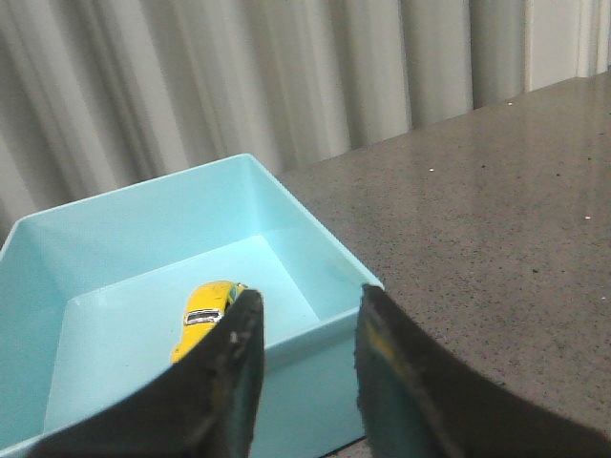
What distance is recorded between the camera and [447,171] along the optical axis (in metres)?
0.62

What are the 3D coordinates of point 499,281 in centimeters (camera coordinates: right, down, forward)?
(16.6, 6.2, 40.6)

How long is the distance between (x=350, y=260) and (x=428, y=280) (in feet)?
0.55

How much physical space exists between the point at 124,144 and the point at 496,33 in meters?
0.65

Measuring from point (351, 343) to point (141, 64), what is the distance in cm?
49.0

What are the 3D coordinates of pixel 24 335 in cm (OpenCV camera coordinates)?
(-21.3, 9.5, 36.0)

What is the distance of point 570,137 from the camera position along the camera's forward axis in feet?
2.15

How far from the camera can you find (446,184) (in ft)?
1.94

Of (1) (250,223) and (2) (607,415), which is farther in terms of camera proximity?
(1) (250,223)

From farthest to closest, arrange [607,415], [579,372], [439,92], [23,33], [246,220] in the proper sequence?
[439,92] → [23,33] → [246,220] → [579,372] → [607,415]

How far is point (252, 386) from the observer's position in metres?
0.10

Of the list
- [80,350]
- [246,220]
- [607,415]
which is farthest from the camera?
[246,220]

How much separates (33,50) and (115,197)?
24.6 cm

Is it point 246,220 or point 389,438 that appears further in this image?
point 246,220

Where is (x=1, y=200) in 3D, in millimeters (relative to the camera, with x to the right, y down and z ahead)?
(-377, -11, 588)

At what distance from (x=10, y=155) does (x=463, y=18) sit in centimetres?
68.4

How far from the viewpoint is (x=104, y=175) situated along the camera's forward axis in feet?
2.06

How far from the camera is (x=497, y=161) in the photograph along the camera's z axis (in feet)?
2.05

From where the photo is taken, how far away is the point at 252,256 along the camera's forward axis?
49.5cm

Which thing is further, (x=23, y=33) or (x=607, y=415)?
(x=23, y=33)

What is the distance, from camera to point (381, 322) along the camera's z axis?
0.303 feet

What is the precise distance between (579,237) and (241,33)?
0.47 metres

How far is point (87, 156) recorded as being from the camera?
61.5cm
